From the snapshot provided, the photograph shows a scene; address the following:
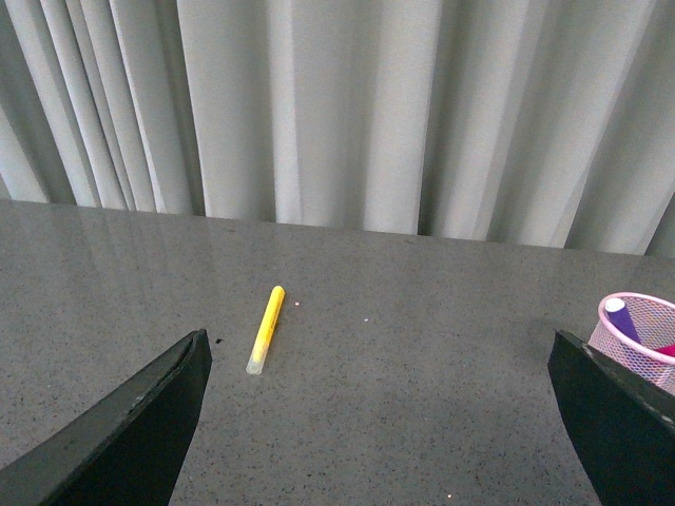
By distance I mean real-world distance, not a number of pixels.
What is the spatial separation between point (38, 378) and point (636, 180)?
80.0 centimetres

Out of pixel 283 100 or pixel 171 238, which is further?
pixel 171 238

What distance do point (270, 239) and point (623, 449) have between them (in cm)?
59.7

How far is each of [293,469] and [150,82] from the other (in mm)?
534

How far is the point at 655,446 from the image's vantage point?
0.071m

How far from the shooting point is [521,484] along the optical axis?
1.084ft

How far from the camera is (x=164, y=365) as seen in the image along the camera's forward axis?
8.3cm

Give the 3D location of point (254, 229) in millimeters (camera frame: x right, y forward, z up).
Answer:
(-133, 679, 48)

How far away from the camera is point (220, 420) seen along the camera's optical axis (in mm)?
369

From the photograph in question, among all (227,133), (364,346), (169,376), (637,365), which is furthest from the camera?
(227,133)

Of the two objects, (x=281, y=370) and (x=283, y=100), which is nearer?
(x=281, y=370)

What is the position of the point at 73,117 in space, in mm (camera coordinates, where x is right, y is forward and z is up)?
(-395, 624, 212)

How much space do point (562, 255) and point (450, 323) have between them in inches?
10.95

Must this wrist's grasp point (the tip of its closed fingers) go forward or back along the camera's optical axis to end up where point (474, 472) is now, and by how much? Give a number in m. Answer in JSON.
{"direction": "forward", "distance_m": 0.236}

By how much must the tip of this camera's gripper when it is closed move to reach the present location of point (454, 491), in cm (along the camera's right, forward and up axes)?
(8.1, 22.1, -15.9)

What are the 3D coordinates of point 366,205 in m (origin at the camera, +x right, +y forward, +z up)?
(0.047, 0.685, 0.088)

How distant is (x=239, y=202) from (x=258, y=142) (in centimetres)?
10.5

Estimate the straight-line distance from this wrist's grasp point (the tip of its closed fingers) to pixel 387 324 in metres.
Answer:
0.395

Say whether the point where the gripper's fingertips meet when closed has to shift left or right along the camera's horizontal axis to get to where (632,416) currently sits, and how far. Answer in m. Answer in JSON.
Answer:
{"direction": "right", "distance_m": 0.044}

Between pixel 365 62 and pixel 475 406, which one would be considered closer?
pixel 475 406

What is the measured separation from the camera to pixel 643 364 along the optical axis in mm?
333

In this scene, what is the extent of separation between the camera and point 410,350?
0.454 m

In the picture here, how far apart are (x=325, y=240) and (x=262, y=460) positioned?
0.372 m

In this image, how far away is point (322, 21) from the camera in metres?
0.530

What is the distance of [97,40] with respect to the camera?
1.766 ft

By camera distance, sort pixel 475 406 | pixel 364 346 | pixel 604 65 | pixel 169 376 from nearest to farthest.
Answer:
1. pixel 169 376
2. pixel 475 406
3. pixel 364 346
4. pixel 604 65

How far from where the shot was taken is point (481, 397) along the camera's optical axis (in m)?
0.404
